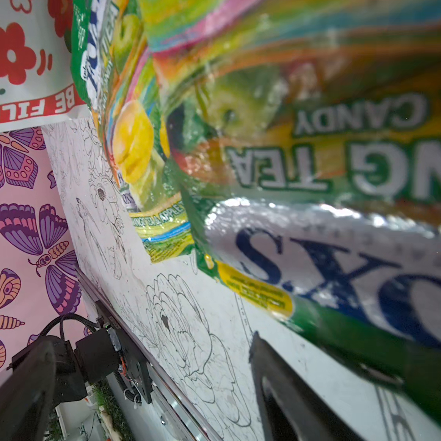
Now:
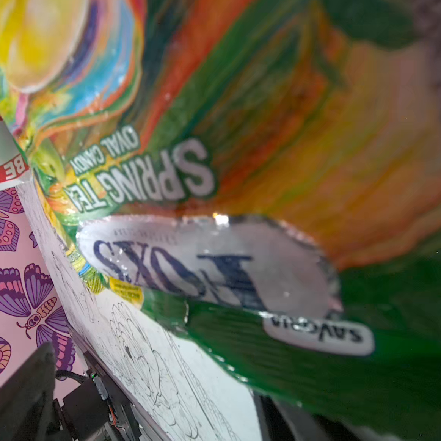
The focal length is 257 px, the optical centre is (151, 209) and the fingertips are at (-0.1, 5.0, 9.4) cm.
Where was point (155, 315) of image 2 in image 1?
[318, 338]
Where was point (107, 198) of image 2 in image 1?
[337, 182]
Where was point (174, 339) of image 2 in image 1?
[258, 337]
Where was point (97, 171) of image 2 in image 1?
[359, 139]
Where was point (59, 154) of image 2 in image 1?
[272, 96]
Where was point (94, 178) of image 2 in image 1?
[338, 147]
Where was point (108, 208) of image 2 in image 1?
[326, 195]
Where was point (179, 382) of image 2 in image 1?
[242, 375]
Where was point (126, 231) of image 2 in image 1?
[343, 234]
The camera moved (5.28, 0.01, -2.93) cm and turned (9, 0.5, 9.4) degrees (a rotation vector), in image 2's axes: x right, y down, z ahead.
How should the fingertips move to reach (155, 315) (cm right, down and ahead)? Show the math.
Same point in image 1: (318, 338)
Lens distortion: small
Without the rotation = (318, 338) rotated by (-9, -0.5, -9.4) degrees = (353, 359)
Parallax in x = 353 - 155 = 198 px
Pixels from centre = 353 - 151 = 202 px
Depth = (focal length · move right - pixels from centre · move ahead) / parallax = (257 · 5.28 - 202 · (-2.93)) / 198 = (1356.96 - (-591.86)) / 198 = 1948.82 / 198 = 9.8 cm
Right of the camera ≈ 0.2 cm
Down from the camera ≈ 3.8 cm
Offset = (right, down, depth) - fingertips = (0.2, 3.8, 9.8) - (-0.1, 5.0, 9.4) = (0.3, -1.2, 0.4) cm
Would the fingertips close on that exact spot? maybe
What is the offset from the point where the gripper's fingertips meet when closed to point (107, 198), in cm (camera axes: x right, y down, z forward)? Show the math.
Same point in image 1: (337, 182)
Lens distortion: small
Without the rotation = (337, 182) rotated by (-9, -0.5, -9.4) degrees = (328, 193)
Parallax in x = 328 - 107 = 221 px
Pixels from centre = 328 - 151 = 177 px
Depth = (focal length · move right - pixels from centre · move ahead) / parallax = (257 · 5.28 - 177 · (-2.93)) / 221 = (1356.96 - (-518.61)) / 221 = 1875.57 / 221 = 8.5 cm
Right of the camera = (x - centre x) · depth / focal length = (107 - 151) · 8.5 / 257 = -1.5 cm
Down from the camera = (y - centre y) · depth / focal length = (198 - 209) · 8.5 / 257 = -0.4 cm
Offset = (right, down, depth) - fingertips = (-1.5, -0.4, 8.5) - (-0.1, 5.0, 9.4) = (-1.4, -5.4, -0.9) cm
Would the fingertips close on that exact spot? no
